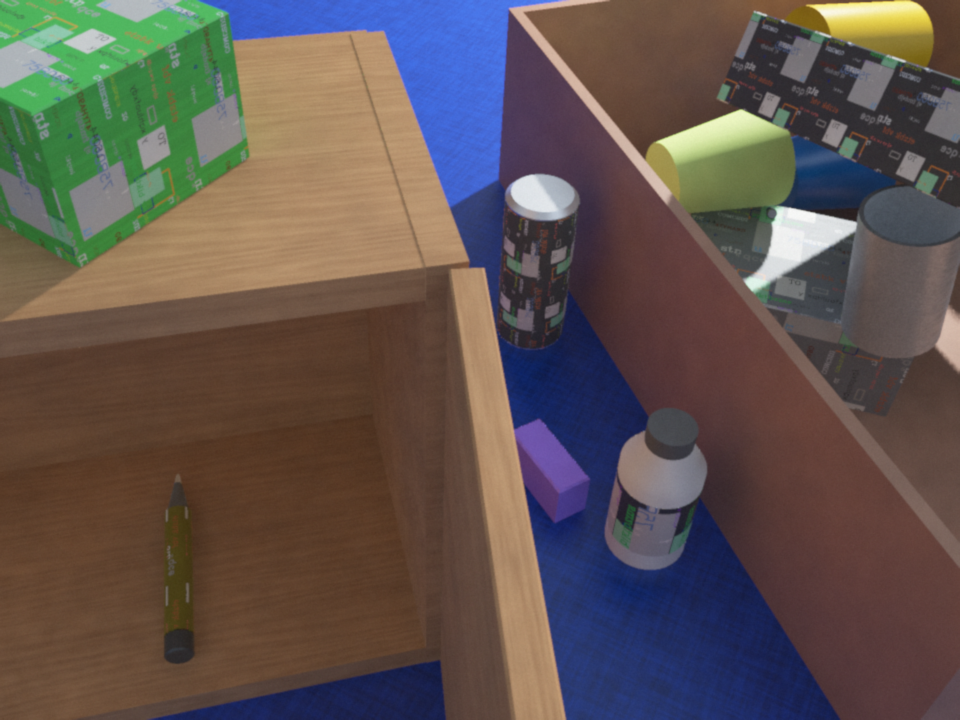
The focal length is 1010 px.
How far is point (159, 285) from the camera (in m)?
0.374
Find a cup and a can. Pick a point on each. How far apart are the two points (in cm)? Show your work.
Cup: pixel (726, 164), depth ≈ 74.8 cm
Can: pixel (536, 260), depth ≈ 72.6 cm
Difference across the image ≈ 16.0 cm
Depth difference = 74.8 − 72.6 = 2.2 cm
Total distance = √(difference across the image² + depth difference²) = √(16.0² + 2.2²) = 16.2 cm
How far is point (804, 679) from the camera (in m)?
0.604
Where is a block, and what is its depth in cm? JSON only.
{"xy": [550, 471], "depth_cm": 66.5}
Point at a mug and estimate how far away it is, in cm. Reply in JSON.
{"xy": [901, 274], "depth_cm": 63.1}
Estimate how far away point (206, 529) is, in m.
0.644
